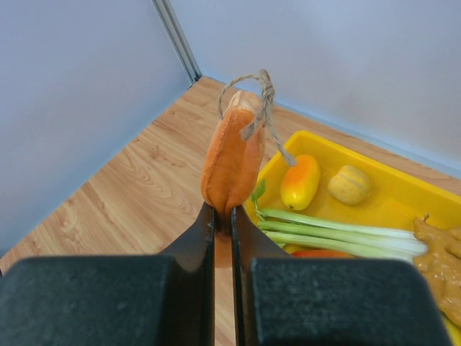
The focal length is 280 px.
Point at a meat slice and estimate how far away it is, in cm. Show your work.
Position in the image: (230, 162)
Opposite edges: (218, 213), (252, 93)
Size in pixels = √((252 − 218)² + (213 − 93)²) = 125 px
Physical size ≈ 5.3 cm
Depth = focal length × physical size / size in pixels = 280 × 5.3 / 125 = 11.9 cm
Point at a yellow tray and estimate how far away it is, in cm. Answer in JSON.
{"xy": [389, 205], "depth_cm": 45.6}
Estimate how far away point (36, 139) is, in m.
0.646
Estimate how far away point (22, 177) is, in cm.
66.1
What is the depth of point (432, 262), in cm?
34.4
